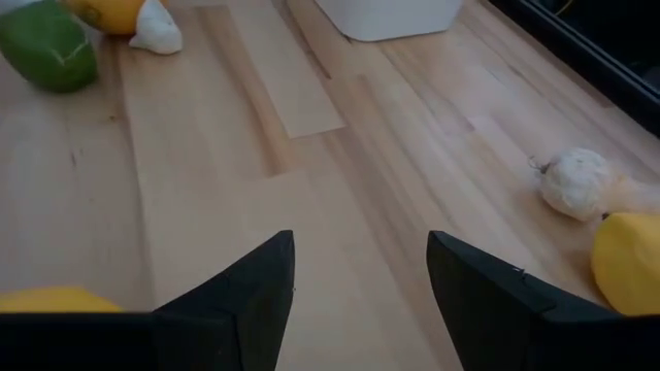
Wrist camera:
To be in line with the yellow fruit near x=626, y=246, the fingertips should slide 13.7 centimeters to the right.
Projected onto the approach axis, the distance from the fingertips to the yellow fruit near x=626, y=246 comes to 5.1 centimeters.
